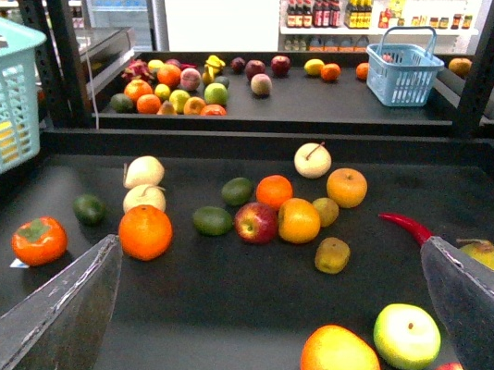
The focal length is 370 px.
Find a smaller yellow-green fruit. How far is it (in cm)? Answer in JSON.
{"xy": [324, 210], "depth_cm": 74.0}
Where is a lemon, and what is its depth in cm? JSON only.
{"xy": [331, 254], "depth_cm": 63.5}
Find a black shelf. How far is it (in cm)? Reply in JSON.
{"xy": [220, 339], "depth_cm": 54.4}
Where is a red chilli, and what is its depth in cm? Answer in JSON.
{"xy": [401, 224], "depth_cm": 75.0}
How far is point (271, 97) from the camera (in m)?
1.45
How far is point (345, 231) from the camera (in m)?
0.74
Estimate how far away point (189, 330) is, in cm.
55.8
